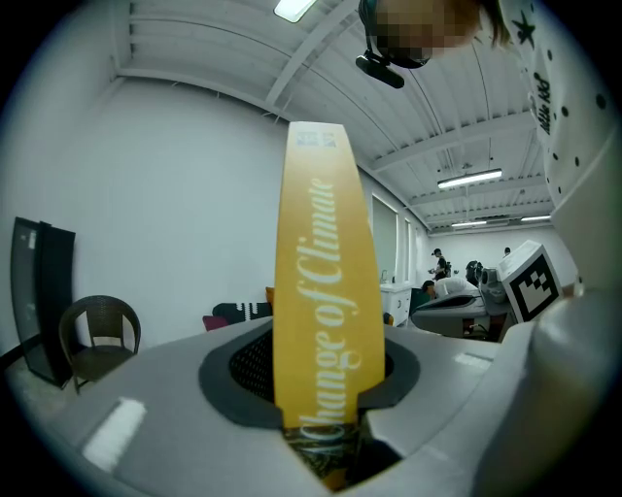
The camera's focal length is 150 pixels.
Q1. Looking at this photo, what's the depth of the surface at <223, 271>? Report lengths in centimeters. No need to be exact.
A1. Roughly 109 centimeters.

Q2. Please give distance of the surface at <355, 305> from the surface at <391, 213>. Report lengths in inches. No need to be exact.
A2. About 146 inches apart.

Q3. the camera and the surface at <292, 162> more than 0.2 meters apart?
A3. no

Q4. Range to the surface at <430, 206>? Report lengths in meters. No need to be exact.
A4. I'd say 3.31 meters.

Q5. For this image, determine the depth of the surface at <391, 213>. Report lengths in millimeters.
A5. Around 3168 millimeters.

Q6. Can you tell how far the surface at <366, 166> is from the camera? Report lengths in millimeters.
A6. Somewhere near 2103 millimeters.

